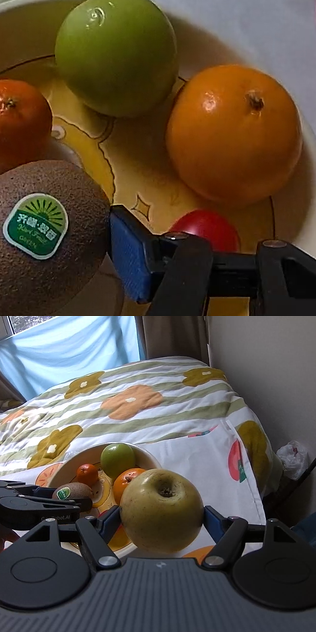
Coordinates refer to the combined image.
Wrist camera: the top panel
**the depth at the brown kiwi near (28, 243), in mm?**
121 millimetres

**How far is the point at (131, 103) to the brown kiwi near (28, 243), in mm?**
88 millimetres

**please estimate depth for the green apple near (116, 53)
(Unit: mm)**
178 millimetres

